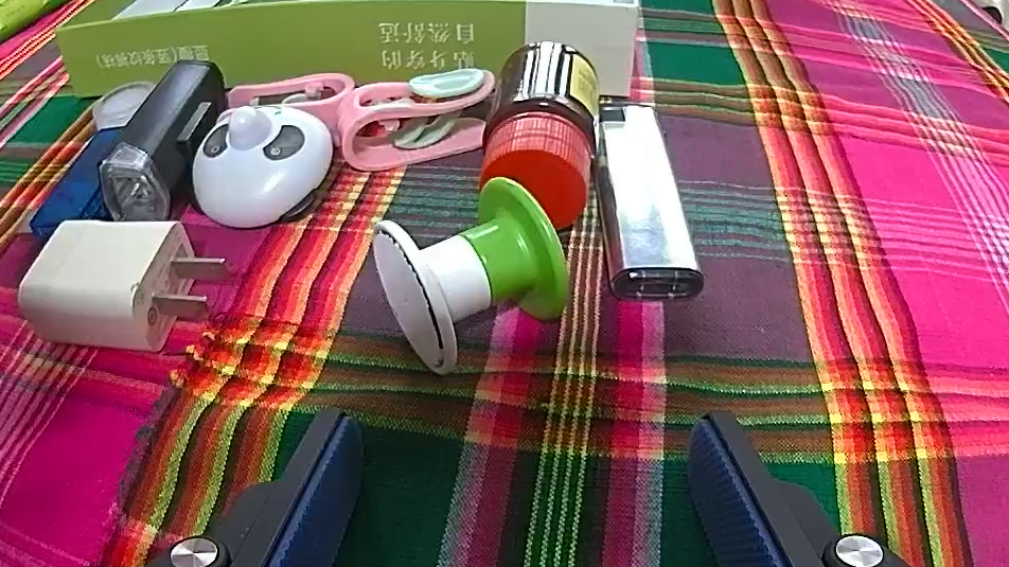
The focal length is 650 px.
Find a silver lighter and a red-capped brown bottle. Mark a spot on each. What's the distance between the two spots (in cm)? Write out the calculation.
Silver lighter: at (648, 207), depth ~ 16.8 cm
Red-capped brown bottle: at (542, 133), depth ~ 15.8 cm
Gap in the image plane ~ 3.3 cm
Depth gap = 16.8 - 15.8 = 1.0 cm
Distance = sqrt(gap in the image plane**2 + depth gap**2) = sqrt(3.3**2 + 1.0**2) = 3.4 cm
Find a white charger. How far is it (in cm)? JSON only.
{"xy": [112, 286], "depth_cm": 13.1}
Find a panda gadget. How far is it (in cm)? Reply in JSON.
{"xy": [261, 164], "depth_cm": 17.0}
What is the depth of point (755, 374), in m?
0.138
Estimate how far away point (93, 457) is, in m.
0.118
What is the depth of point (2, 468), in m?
0.113
